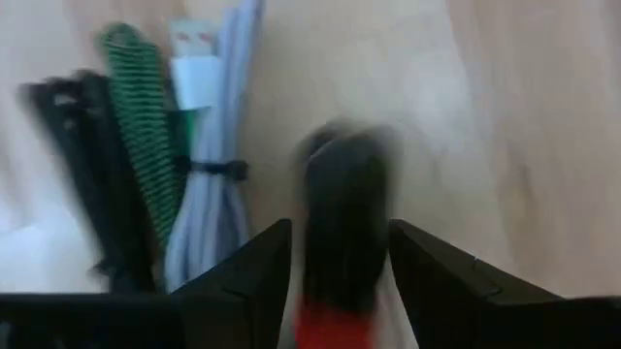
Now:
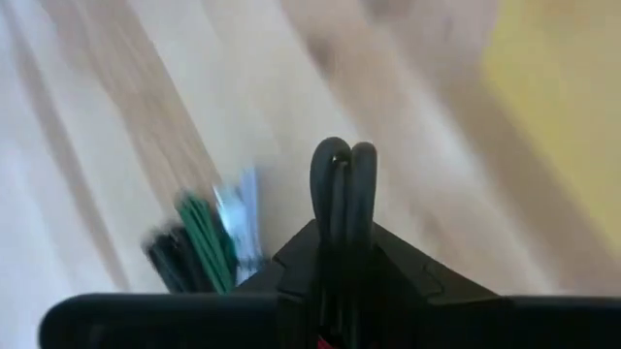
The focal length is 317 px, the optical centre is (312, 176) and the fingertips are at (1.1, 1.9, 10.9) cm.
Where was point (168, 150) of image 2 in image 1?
out of view
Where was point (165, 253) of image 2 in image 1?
[63, 111]
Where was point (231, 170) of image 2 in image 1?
[208, 10]
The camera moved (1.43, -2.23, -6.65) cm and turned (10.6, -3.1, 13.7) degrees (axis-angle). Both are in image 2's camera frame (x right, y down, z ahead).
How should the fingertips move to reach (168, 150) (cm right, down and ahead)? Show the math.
Same point in image 1: out of view, so can't triangulate
Estimated depth: about 20.9 cm
Right of the camera = (x - centre x) * depth / focal length = (168 - 312) * 20.9 / 317 = -9.5 cm
Down from the camera = (y - centre y) * depth / focal length = (150 - 176) * 20.9 / 317 = -1.7 cm
From the fingertips = (right, down, depth) - fingertips = (-9.5, -1.7, 20.9) - (1.1, 1.9, 10.9) = (-10.6, -3.6, 10.0) cm
Between the fingers? no
